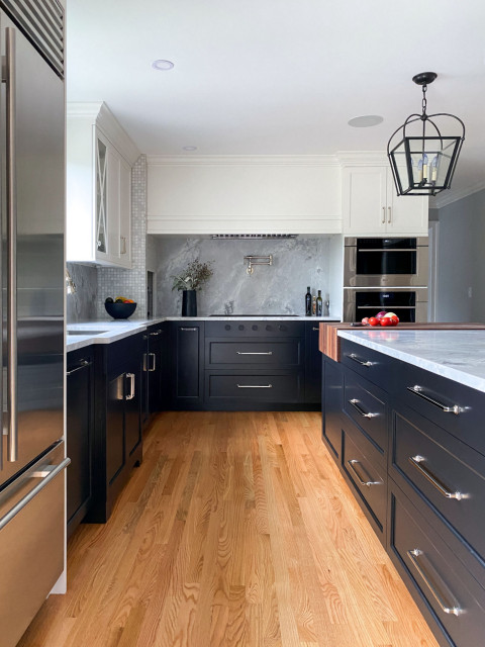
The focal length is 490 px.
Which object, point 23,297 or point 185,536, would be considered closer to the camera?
point 23,297

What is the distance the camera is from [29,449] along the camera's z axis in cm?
137

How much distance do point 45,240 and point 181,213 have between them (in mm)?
3219

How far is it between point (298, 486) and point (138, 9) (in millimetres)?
2542

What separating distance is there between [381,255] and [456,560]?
355 cm

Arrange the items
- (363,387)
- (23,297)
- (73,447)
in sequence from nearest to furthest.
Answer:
1. (23,297)
2. (73,447)
3. (363,387)

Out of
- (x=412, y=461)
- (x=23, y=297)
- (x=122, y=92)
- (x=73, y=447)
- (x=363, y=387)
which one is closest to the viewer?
(x=23, y=297)

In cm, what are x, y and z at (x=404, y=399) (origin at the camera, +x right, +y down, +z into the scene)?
(56, 27, 171)

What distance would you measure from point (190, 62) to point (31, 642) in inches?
110

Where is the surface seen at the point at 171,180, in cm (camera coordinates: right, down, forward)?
(-66, -133, 457)

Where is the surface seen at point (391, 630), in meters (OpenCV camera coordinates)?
(0.46, 0.95, 1.52)

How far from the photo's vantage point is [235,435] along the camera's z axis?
3764 mm

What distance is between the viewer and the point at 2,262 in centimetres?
117

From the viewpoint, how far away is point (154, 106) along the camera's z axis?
3.43m

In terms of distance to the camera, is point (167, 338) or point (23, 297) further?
point (167, 338)

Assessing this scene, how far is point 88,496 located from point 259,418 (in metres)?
2.34

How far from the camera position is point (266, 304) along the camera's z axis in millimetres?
5164

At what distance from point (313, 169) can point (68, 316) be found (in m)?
2.57

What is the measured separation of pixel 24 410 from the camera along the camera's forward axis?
4.33 feet

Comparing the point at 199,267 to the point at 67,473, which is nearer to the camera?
the point at 67,473

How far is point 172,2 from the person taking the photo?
2.25 meters

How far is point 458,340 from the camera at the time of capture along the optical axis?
2.12 metres

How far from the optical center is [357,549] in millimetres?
2043
